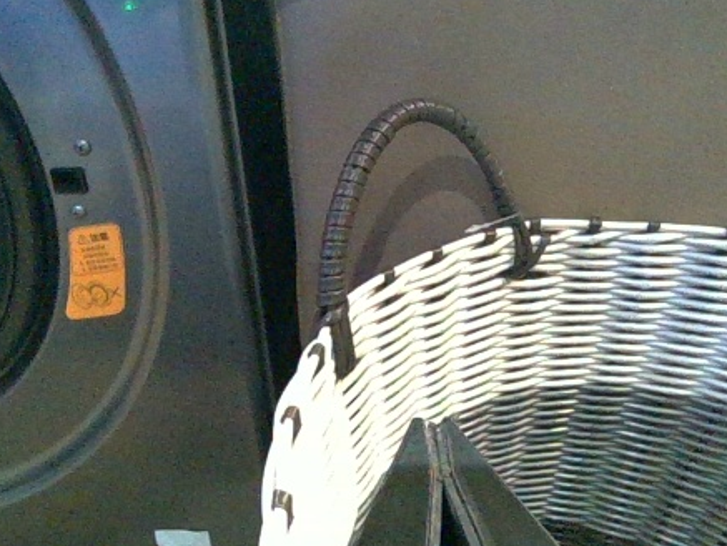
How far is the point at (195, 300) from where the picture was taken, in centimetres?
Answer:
Roughly 40 centimetres
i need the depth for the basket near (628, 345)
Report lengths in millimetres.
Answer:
Roughly 419 millimetres
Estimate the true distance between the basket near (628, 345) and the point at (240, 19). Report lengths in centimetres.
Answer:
Roughly 30 centimetres
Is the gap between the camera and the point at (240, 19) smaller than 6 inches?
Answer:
No
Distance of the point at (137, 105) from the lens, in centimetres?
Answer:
Roughly 34 centimetres
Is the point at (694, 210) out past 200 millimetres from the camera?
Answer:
Yes
